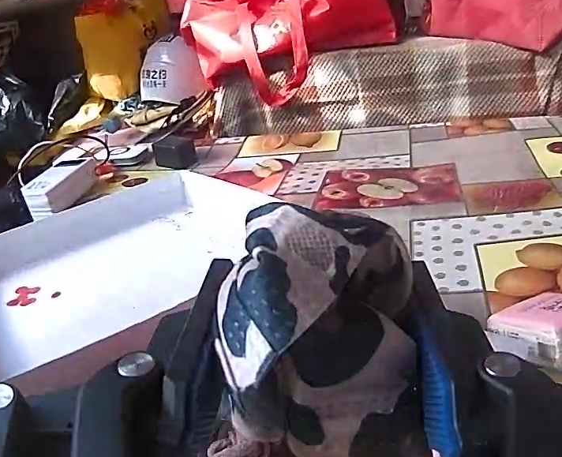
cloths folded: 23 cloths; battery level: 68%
Which is at a greater distance from the camera, pixel (313,375) or pixel (488,220)?
Answer: pixel (488,220)
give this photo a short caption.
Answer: a gripper holding a patterned cloth over a cluttered, sunlit table.
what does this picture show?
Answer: a gripper is holding a bunched-up patterned cloth above a table, next to a shallow white box.
How far away from the viewer does pixel (14,155) sit? A rough figure will do. Write numbers in words.
Answer: one hundred twenty-four centimetres
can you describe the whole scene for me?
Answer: a black gripper holds a crumpled cloth with dark patches over a table covered in a fruit-patterned tablecloth. a shallow white box with some red marks inside sits on the left, and a pink packet is on the right. behind the table there are red bags, a yellow bag, a white helmet and a plaid covering.
Give me the range from the camera to pixel (127,76). A rough figure will do. Write numbers in words.
Answer: one hundred ten centimetres
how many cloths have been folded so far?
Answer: 23 cloths
Pixel (140,84): how much farther than the cow-print cloth seen at (314,339)? A rough figure will do. Write numbers in words.
Answer: one hundred two centimetres
